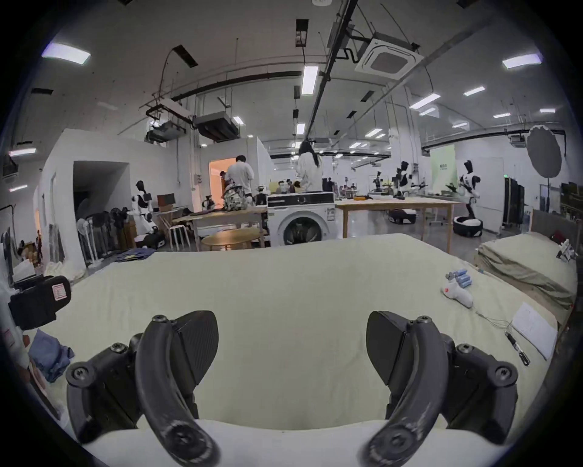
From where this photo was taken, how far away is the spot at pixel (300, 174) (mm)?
I'd estimate 2520 mm.
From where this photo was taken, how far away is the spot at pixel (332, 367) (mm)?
I'd estimate 262 mm.
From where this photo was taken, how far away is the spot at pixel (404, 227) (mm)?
I'd estimate 3571 mm.
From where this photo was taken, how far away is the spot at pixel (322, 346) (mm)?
I'd estimate 317 mm.
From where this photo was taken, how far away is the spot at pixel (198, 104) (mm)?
I'd estimate 4615 mm.
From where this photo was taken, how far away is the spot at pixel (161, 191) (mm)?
I'd estimate 4579 mm.
